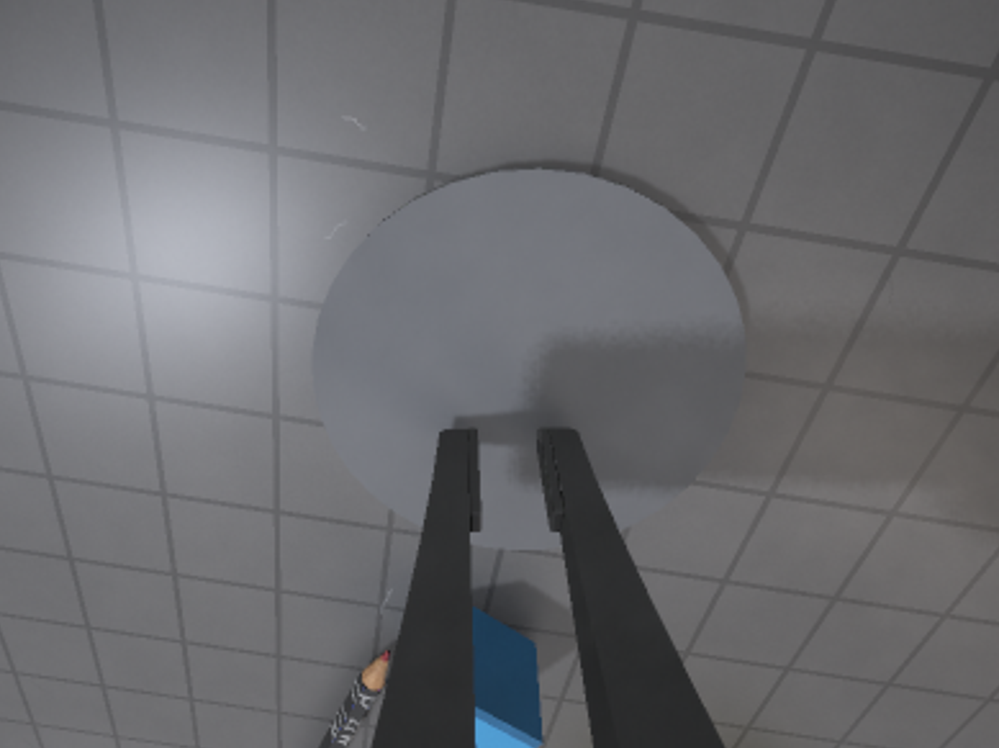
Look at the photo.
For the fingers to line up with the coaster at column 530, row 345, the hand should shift 4 mm to the right.
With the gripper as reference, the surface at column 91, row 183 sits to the left.
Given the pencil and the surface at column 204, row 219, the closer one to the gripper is the surface at column 204, row 219.
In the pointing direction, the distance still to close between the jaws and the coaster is 5 mm.
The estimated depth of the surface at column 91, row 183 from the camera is 102 mm.
